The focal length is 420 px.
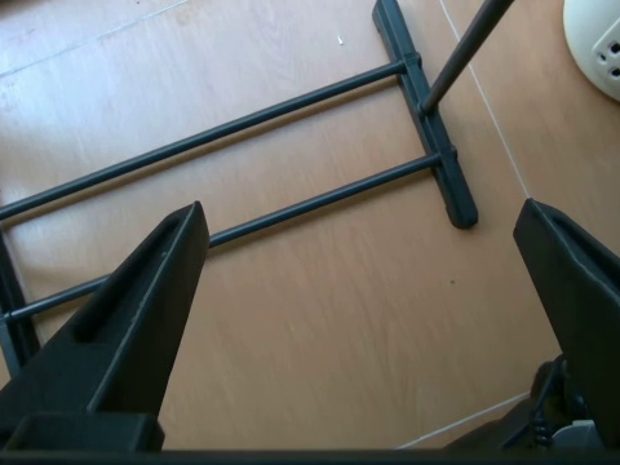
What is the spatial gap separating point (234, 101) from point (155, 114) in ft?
0.434

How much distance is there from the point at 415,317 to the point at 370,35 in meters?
0.473

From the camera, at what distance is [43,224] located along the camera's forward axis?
0.712m

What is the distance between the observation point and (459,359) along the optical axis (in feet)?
2.193

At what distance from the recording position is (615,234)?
2.177 ft

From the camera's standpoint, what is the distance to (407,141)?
68.7 centimetres

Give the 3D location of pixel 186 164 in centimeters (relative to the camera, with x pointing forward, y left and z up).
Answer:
(70.3, 20.1, 11.2)

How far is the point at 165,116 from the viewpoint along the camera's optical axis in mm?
708

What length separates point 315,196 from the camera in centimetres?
67.8

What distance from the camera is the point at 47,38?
28.53 inches

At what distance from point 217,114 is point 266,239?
0.731 ft

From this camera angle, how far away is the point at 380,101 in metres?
0.691

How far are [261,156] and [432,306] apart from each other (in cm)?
37.1

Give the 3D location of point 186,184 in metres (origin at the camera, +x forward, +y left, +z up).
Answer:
(0.701, 0.200, 0.080)

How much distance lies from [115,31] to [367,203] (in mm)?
511

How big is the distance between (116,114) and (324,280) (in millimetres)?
441

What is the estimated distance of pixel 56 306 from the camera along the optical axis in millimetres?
710

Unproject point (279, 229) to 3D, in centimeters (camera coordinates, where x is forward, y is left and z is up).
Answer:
(69.1, 4.8, 0.6)
